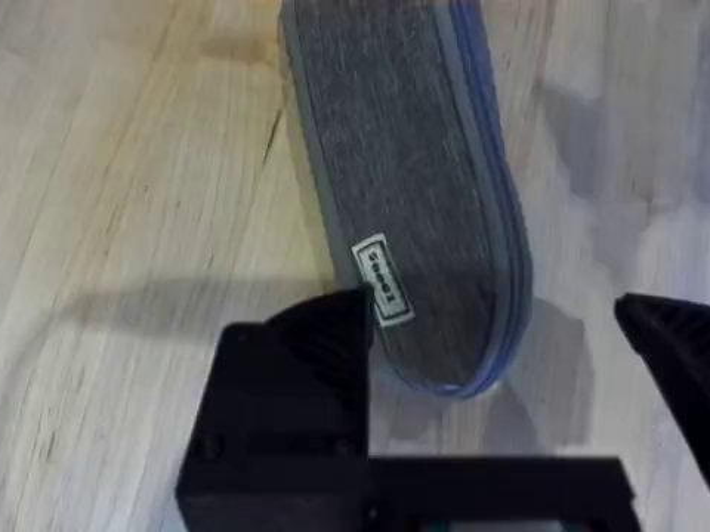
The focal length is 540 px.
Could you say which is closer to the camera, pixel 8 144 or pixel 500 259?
pixel 500 259

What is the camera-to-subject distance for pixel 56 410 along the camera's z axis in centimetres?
24.2

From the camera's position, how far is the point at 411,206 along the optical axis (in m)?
0.213

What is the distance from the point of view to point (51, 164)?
261 mm

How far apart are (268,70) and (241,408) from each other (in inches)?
8.08

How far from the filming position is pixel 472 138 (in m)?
0.194

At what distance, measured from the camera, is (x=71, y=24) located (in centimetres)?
27.4

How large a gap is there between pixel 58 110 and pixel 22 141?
2.2 centimetres

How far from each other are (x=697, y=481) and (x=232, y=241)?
27.0cm

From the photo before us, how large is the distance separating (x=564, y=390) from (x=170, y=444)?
19.4cm

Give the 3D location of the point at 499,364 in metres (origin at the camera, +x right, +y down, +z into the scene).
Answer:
(0.053, 0.036, 0.195)

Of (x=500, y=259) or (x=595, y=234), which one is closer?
(x=500, y=259)

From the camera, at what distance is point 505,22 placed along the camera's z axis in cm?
30.7

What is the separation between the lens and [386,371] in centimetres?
26.5

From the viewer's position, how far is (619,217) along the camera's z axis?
0.295 m

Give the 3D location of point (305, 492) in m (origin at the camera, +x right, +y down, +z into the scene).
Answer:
(-0.009, 0.043, 0.103)

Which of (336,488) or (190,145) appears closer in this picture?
(336,488)

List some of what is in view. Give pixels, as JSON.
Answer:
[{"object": "small sewn label", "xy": [383, 278]}]
